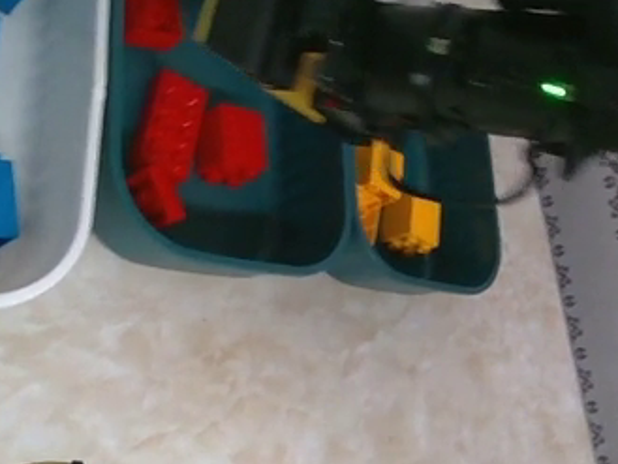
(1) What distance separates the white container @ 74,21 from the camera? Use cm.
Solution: 39.7
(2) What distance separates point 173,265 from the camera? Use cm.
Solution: 42.4
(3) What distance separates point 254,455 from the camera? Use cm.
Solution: 45.6
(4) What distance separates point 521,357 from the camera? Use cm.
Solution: 67.3
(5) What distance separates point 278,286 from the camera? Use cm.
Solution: 50.3
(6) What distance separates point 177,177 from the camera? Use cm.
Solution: 44.4
